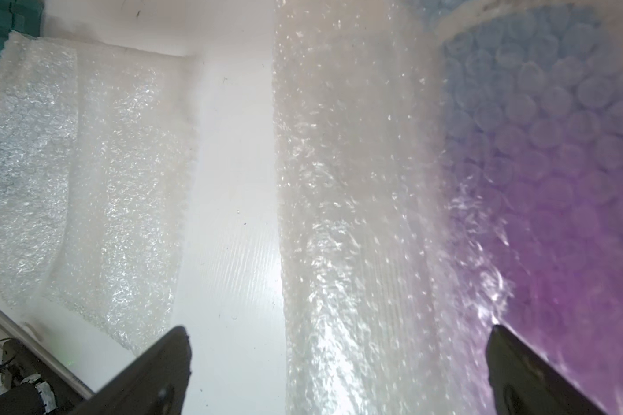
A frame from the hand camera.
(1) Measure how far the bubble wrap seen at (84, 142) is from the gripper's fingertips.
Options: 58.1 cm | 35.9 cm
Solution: 35.9 cm
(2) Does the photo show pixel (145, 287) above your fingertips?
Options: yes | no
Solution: yes
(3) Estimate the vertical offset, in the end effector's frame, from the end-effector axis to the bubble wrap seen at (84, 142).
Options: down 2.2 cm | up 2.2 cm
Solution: down 2.2 cm
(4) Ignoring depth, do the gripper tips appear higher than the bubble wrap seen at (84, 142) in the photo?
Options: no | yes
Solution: no
